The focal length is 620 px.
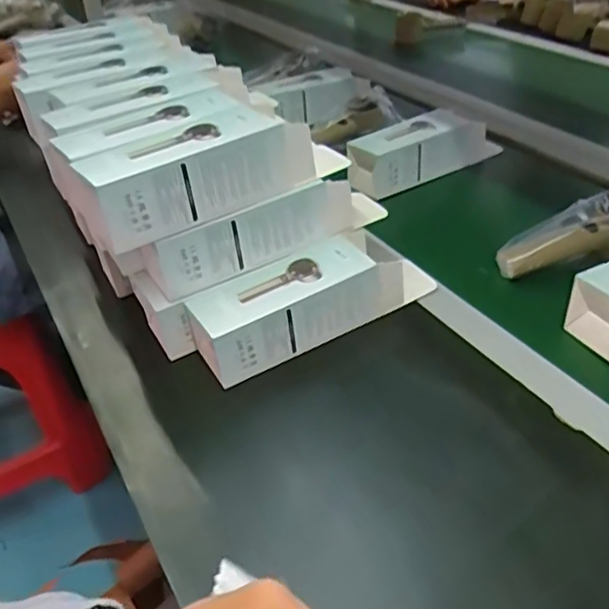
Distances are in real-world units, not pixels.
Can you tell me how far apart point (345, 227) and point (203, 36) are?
105.6 centimetres

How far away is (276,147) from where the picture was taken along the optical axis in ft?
1.68

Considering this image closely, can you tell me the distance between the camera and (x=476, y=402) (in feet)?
1.59

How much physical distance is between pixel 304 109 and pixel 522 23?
71.3cm

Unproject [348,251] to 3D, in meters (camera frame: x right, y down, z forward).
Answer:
(0.040, -0.048, 0.562)

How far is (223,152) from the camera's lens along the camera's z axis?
0.48 meters

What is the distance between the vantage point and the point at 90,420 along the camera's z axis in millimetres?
1248

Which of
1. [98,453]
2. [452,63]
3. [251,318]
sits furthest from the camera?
[452,63]

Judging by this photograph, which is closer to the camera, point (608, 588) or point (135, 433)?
point (608, 588)

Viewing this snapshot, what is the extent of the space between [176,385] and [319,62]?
27.44 inches

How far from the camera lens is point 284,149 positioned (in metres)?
0.52

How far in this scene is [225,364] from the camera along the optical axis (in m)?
0.50

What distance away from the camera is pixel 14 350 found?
3.627 feet

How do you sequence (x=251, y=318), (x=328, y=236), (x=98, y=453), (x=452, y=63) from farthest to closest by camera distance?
(x=452, y=63), (x=98, y=453), (x=328, y=236), (x=251, y=318)

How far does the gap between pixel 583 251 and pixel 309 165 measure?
28.4cm

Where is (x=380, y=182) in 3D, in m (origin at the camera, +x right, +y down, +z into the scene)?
(0.092, -0.147, 0.742)

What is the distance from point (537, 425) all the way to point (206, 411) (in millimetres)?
265

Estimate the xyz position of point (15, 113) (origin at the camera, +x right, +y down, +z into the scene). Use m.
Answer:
(-0.480, -0.316, 1.021)

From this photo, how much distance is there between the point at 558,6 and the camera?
1.33m

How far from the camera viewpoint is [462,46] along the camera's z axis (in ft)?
4.73

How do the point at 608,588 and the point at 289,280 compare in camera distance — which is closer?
the point at 608,588

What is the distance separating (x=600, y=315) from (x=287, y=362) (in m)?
0.27

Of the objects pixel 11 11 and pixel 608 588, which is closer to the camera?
pixel 608 588
